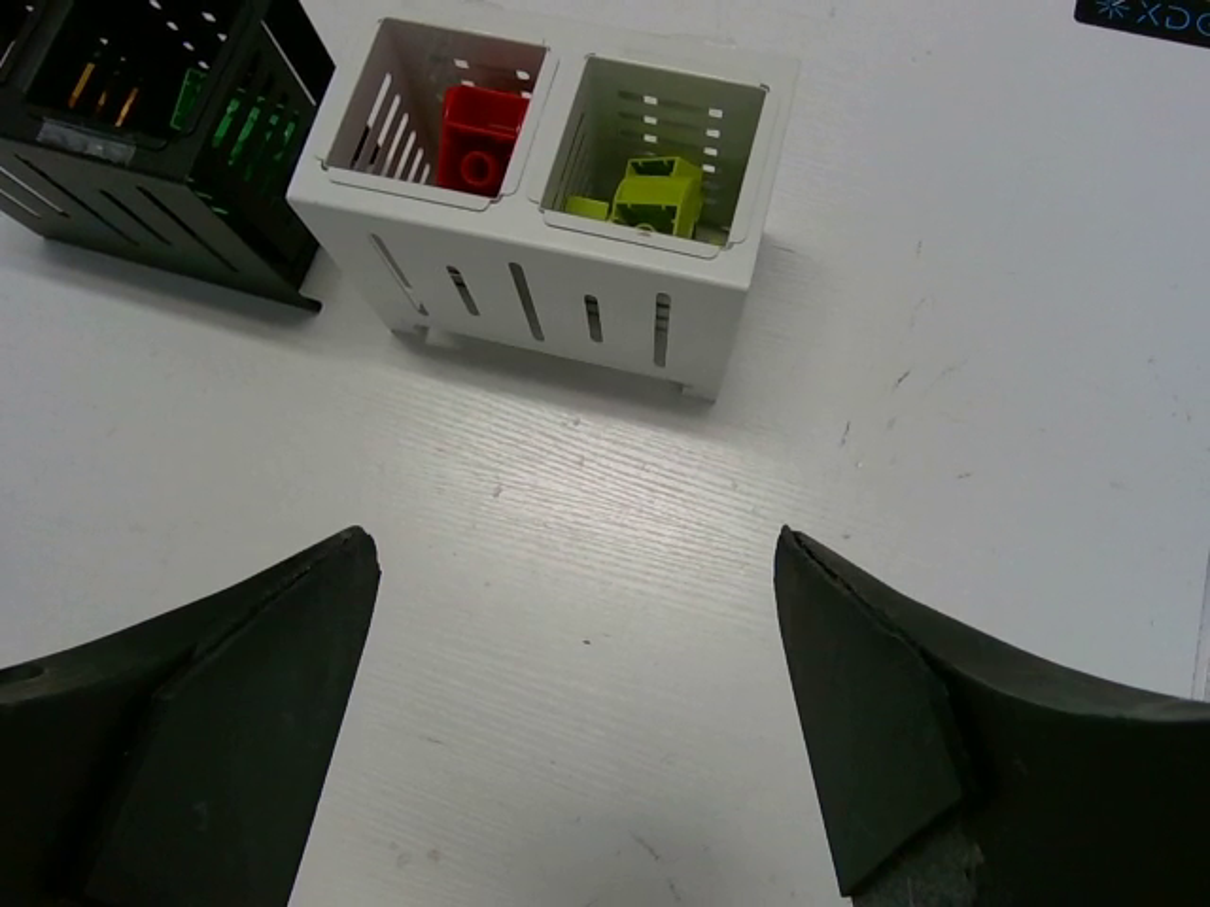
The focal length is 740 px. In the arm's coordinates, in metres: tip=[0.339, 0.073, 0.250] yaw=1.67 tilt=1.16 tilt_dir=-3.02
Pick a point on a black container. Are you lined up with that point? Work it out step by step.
Black container: at (157, 118)
Spot straight below the gripper: (620, 624)
Gap right in the picture ≈ -0.240 m
Gap up in the picture ≈ 0.254 m
Picture right, in the arm's axes = (cos(yaw), sin(yaw)) = (cos(1.67), sin(1.67)) = (-0.099, 0.995)
Picture up, in the arm's axes = (-sin(yaw), cos(yaw)) = (-0.995, -0.099)
Move = gap right × picture right + gap up × picture up = -0.240 × (-0.099, 0.995) + 0.254 × (-0.995, -0.099) = (-0.229, -0.264) m
Goal = tip + move = (0.339, 0.073) + (-0.229, -0.264) = (0.110, -0.191) m
Length of the move = √((-0.229)² + (-0.264)²) = 0.349 m
Lined up (within 0.02 m)? 0.349 ≥ 0.02, so no
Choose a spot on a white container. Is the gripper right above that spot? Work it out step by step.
White container: at (505, 269)
Spot straight below the gripper: (620, 624)
Gap right in the picture ≈ -0.043 m
Gap up in the picture ≈ 0.137 m
Picture right, in the arm's axes = (cos(yaw), sin(yaw)) = (cos(1.67), sin(1.67)) = (-0.099, 0.995)
Picture up, in the arm's axes = (-sin(yaw), cos(yaw)) = (-0.995, -0.099)
Move = gap right × picture right + gap up × picture up = -0.043 × (-0.099, 0.995) + 0.137 × (-0.995, -0.099) = (-0.132, -0.056) m
Goal = tip + move = (0.339, 0.073) + (-0.132, -0.056) = (0.207, 0.017) m
Length of the move = √((-0.132)² + (-0.056)²) = 0.143 m
Lined up (within 0.02 m)? 0.143 ≥ 0.02, so no
